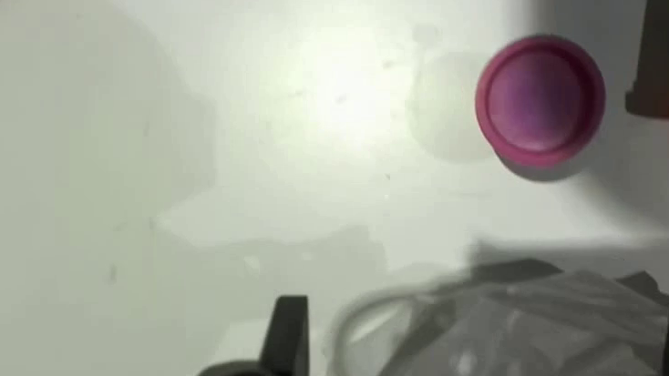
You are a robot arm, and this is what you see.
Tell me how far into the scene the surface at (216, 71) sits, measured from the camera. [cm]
35.0 cm
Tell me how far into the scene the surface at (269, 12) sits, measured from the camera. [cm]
34.3 cm
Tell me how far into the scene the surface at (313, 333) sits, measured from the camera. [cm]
34.7 cm
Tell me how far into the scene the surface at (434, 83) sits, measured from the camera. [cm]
32.9 cm
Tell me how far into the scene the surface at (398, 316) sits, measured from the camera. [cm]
33.8 cm
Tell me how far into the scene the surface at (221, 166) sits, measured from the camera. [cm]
35.2 cm
